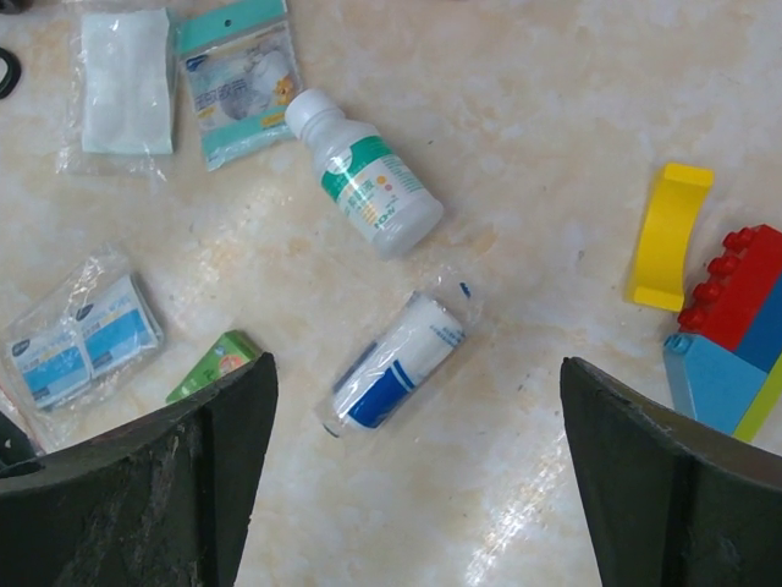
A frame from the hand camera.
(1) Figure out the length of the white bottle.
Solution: Maybe 10.4 centimeters.
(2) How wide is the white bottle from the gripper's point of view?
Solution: About 3.9 centimeters, judging by the image.
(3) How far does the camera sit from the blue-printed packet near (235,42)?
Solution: Close to 33.2 centimeters.
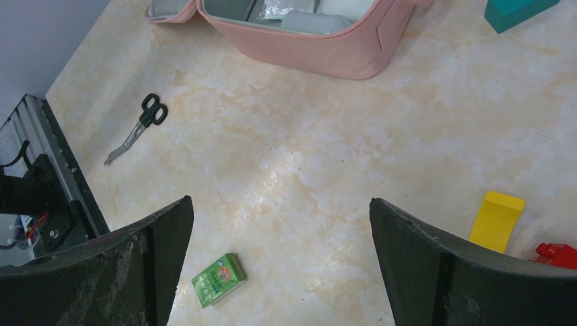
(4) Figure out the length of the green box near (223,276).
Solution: Maybe 6.1 centimeters.
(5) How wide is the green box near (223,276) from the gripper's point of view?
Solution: About 3.5 centimeters, judging by the image.
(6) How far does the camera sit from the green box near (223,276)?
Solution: Close to 32.1 centimeters.
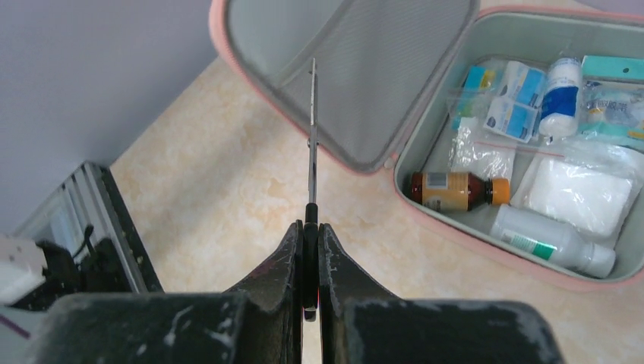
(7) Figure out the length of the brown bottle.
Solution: Maybe 10.3 centimeters.
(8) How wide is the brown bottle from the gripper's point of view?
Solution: About 4.1 centimeters, judging by the image.
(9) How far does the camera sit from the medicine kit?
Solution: Close to 30.8 centimeters.
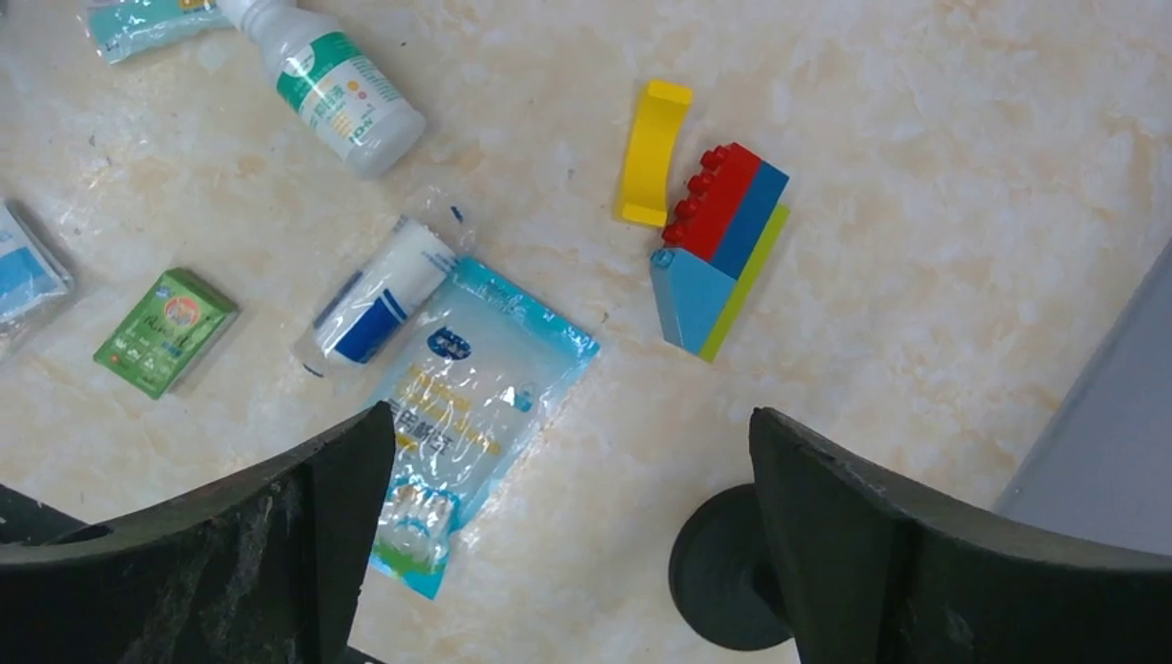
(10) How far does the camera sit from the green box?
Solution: Close to 29.5 centimeters.
